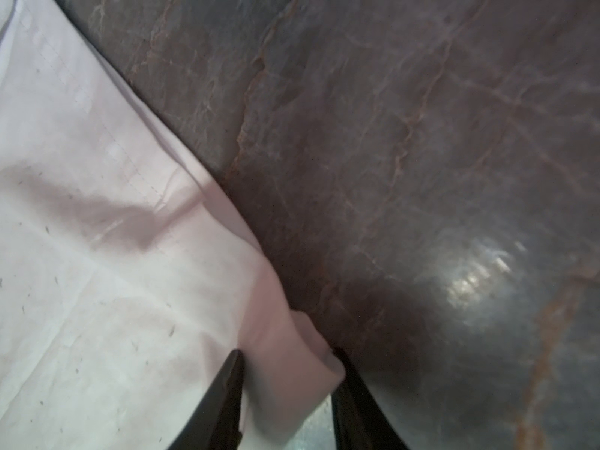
<question>In this picture, how far from the camera is the surface at (91, 360)?</question>
<answer>0.120 metres.</answer>
<question>is the surface at (45, 185) nearer to camera compared to the surface at (17, 347)</question>
<answer>Yes.</answer>
<question>How far from the camera would you say the surface at (26, 252) is?</question>
<answer>0.130 metres.</answer>
<question>What distance separates the surface at (209, 82) from the surface at (251, 306)?</question>
<answer>0.085 metres.</answer>
